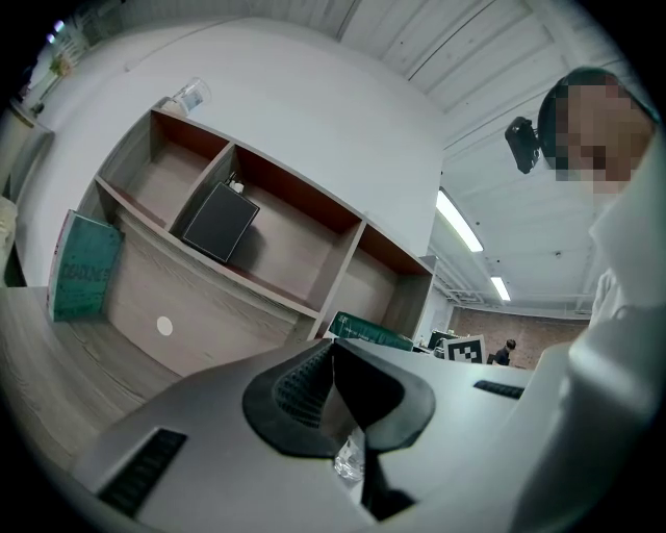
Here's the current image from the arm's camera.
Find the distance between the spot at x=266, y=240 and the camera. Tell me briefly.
Somewhere near 37 cm.
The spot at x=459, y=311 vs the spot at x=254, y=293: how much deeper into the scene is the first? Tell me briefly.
Around 385 cm, I think.
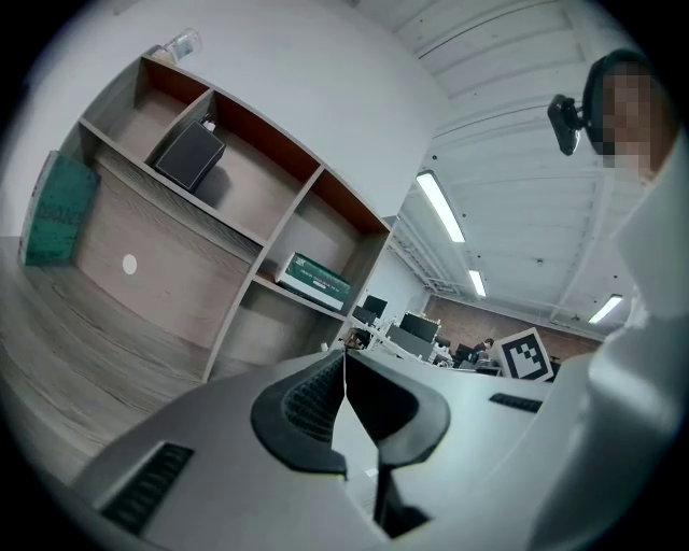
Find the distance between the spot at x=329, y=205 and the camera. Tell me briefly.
Somewhere near 47 cm.
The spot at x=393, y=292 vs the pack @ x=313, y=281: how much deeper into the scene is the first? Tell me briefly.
Around 398 cm, I think.
